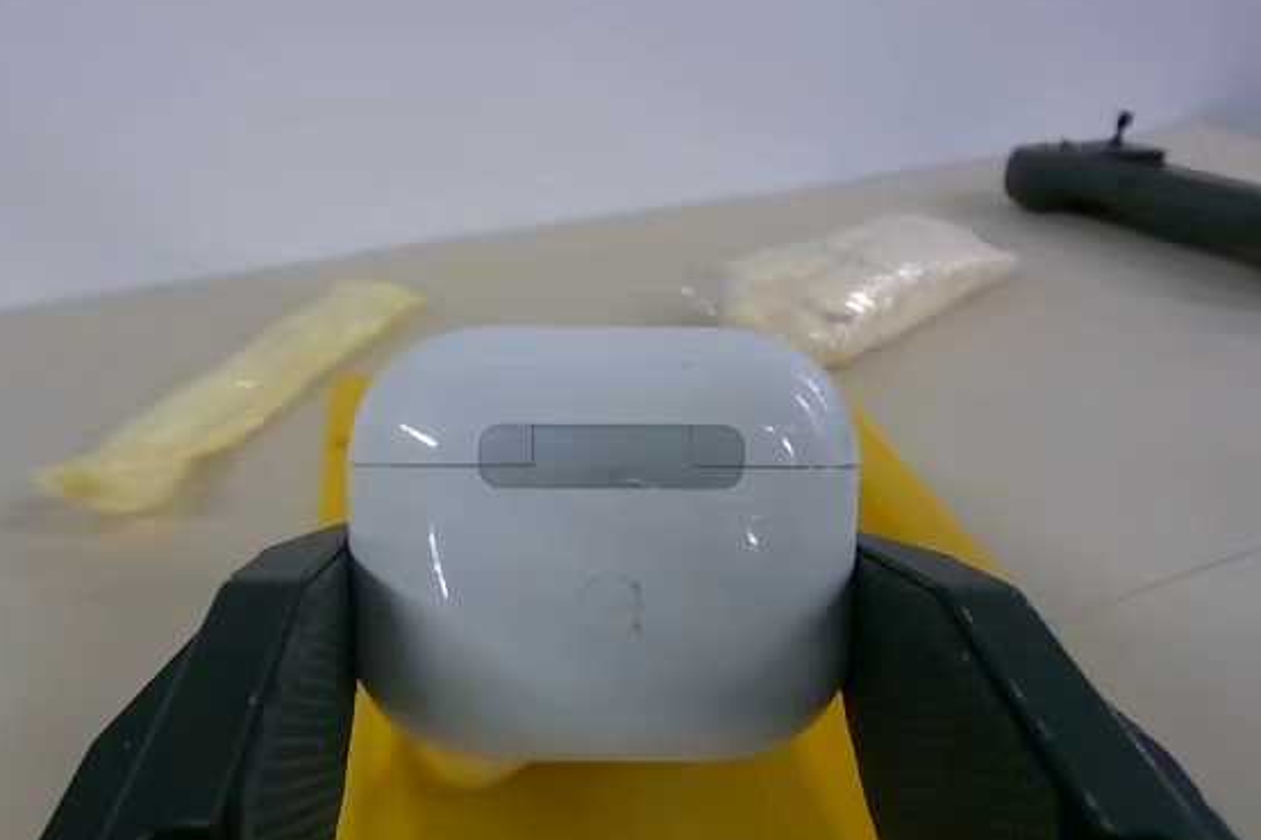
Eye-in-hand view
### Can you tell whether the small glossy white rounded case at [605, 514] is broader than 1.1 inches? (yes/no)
yes

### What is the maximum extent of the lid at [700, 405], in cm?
4.8 centimeters

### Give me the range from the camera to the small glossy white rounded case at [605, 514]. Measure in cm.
8.6 centimeters

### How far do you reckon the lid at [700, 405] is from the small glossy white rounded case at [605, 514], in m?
0.014 meters

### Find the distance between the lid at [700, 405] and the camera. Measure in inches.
3.4 inches

